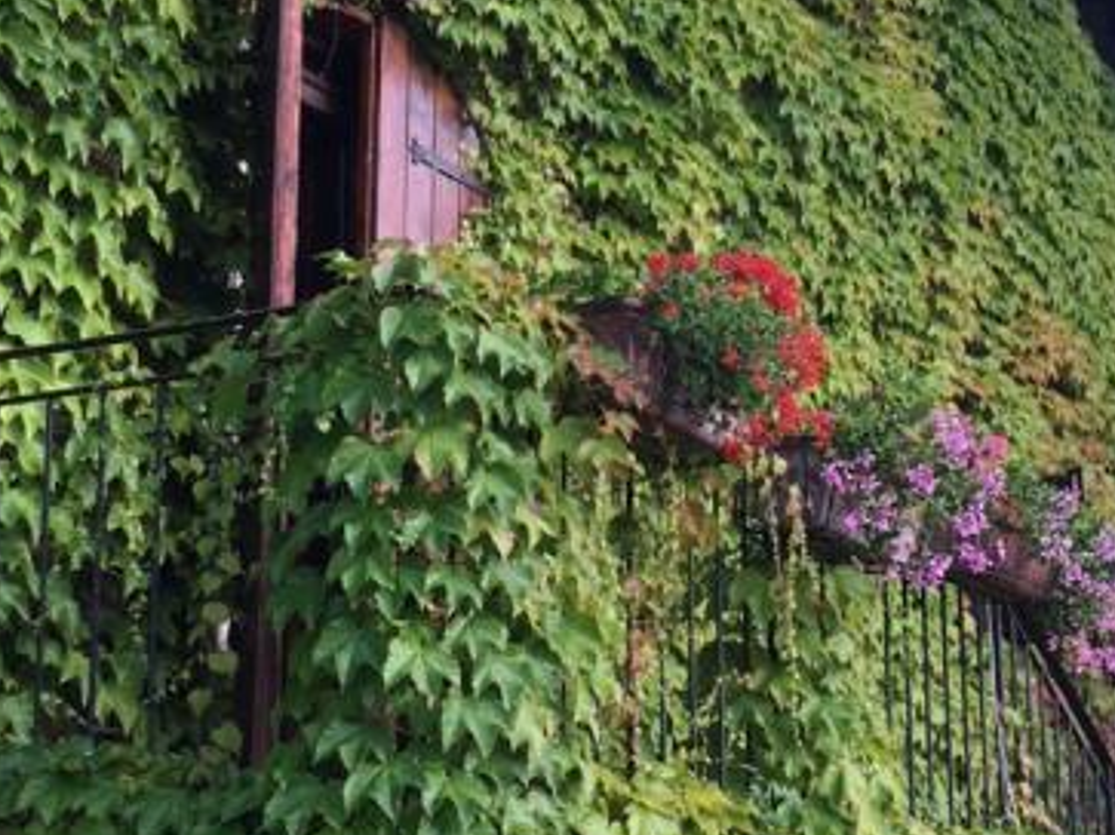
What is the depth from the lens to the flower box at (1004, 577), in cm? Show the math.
Edges: (969, 564), (1051, 600)
True size across the view: about 28.6 cm
Size in the image = sqrt((1051 - 969)^2 + (600 - 564)^2) = 90 px
Focal length: about 2000 px
Distance from the camera = focal length * true size / size in the image = 2000 * 28.6 / 90 = 635.6 cm
